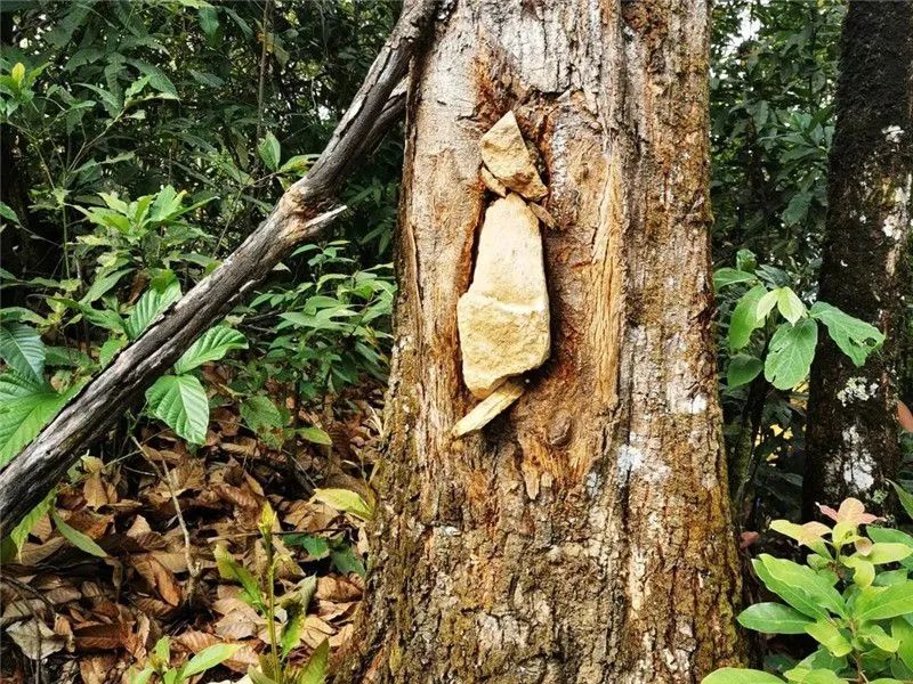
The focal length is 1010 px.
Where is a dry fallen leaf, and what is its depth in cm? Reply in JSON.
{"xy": [35, 638], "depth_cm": 162.0}
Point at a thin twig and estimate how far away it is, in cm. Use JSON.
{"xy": [180, 519], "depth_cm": 184.2}
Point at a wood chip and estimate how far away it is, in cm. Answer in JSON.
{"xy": [490, 407], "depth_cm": 133.3}
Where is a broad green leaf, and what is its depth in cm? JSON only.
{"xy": [799, 586], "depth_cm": 121.0}
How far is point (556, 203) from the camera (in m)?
1.329
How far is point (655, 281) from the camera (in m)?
1.364
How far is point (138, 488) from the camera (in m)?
2.040
